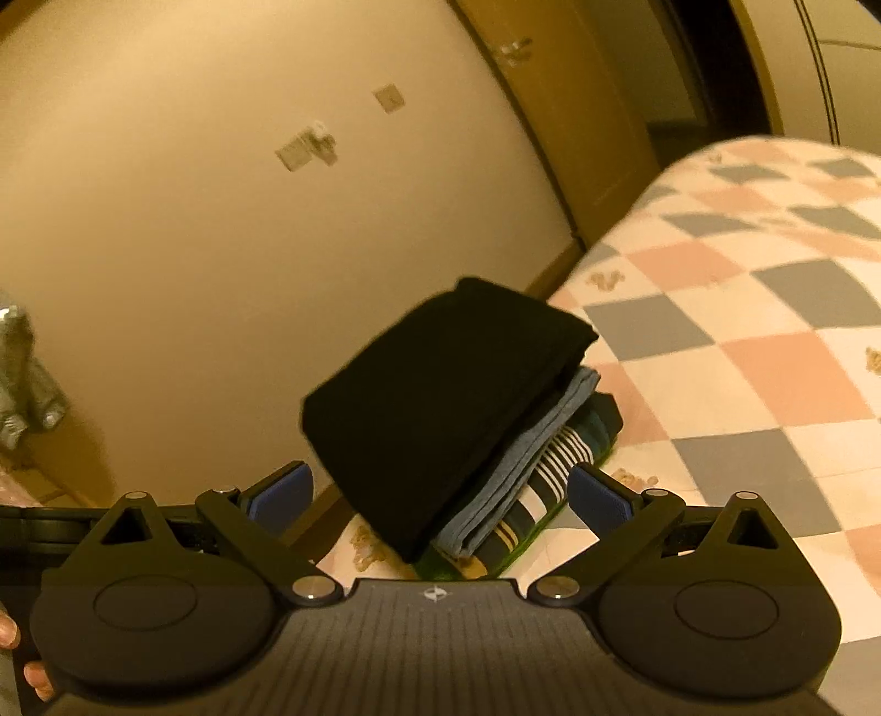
Operator: Give me the width of the black garment near <447, 386>, please. Roughly is fine. Use a full sentence.
Robot: The black garment near <447, 386> is approximately 279 mm in width.
